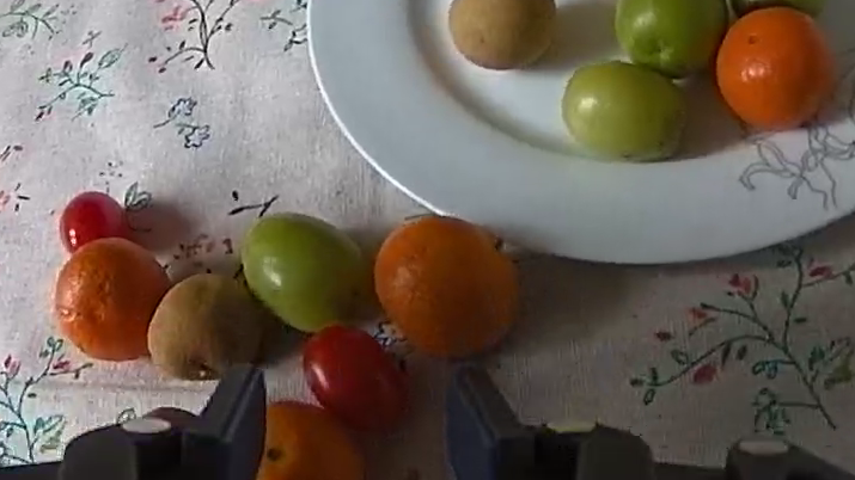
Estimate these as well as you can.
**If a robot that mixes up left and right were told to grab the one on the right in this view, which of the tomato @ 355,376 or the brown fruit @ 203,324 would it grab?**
the brown fruit

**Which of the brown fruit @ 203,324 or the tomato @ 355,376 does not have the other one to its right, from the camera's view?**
the tomato

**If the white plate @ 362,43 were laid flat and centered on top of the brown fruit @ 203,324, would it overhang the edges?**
yes

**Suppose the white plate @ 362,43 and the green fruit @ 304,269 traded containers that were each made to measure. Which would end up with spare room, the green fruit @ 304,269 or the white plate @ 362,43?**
the green fruit

